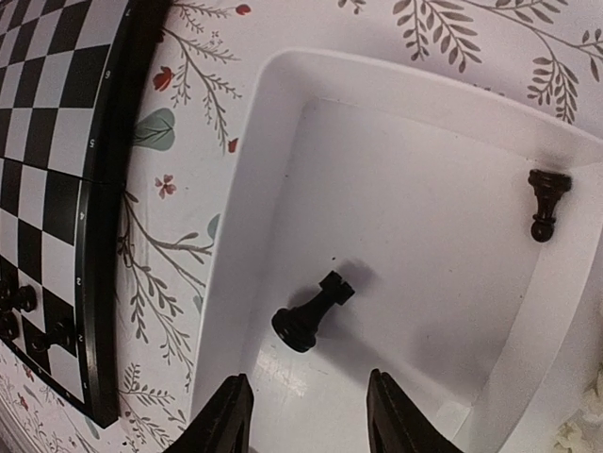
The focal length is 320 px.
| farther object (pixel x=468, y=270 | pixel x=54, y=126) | pixel x=54, y=126 |
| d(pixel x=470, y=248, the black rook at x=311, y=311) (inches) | 2.3 |
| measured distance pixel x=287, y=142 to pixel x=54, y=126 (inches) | 4.9 |
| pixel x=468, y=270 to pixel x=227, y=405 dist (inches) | 3.4 |
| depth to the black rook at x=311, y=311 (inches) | 4.2 |
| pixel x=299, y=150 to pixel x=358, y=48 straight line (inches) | 1.8 |
